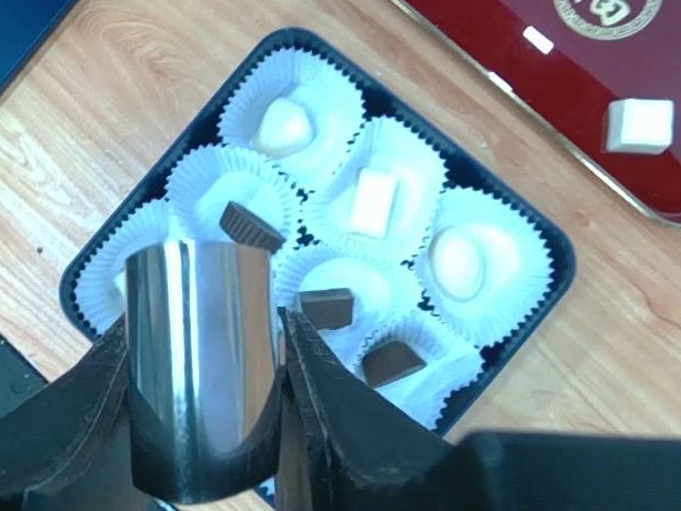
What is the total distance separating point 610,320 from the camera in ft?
1.32

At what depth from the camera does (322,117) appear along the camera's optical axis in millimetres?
383

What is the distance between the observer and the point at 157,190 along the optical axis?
0.35 m

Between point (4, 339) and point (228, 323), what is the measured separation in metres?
0.32

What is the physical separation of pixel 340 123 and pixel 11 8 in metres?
0.21

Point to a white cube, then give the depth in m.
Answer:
[371,201], 0.377 m

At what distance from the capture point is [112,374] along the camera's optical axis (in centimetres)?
10.1

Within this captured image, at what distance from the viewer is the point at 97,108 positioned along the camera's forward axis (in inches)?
15.46

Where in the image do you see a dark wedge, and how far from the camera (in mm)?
(391,359), 375 mm

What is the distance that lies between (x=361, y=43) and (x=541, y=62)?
9.6 cm

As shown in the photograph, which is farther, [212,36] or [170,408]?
[212,36]

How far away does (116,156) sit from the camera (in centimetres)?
39.2

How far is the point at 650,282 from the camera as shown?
0.41 metres

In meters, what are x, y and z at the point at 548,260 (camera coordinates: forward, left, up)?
(0.362, -0.095, -0.002)

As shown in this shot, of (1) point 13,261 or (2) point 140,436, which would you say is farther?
(1) point 13,261

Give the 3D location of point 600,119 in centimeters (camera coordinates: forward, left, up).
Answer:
(40.6, -13.4, 7.2)

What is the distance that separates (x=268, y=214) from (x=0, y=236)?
6.14 inches

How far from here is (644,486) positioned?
3.6 cm

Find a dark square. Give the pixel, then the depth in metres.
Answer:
[324, 306], 0.365 metres
